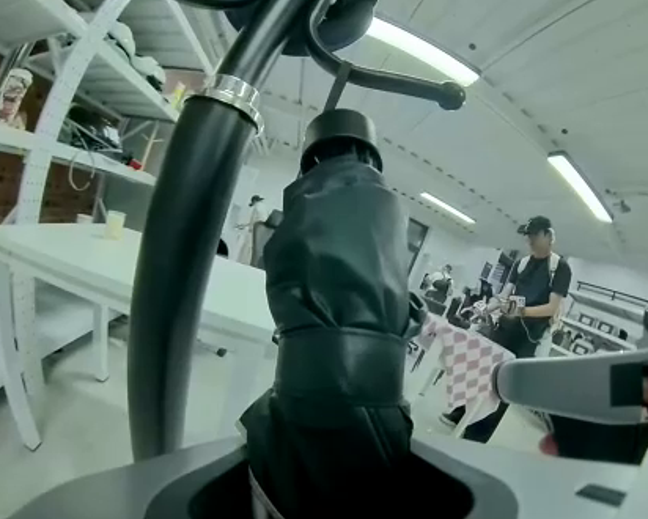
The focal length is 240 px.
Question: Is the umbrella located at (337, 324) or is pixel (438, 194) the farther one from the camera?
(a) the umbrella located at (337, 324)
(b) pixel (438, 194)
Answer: b

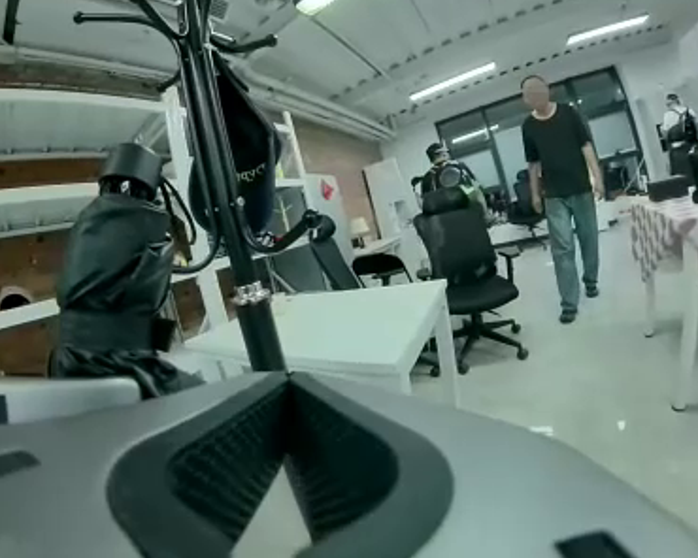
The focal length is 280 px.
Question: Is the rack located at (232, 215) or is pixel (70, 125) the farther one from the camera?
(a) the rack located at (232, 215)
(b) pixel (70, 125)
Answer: b

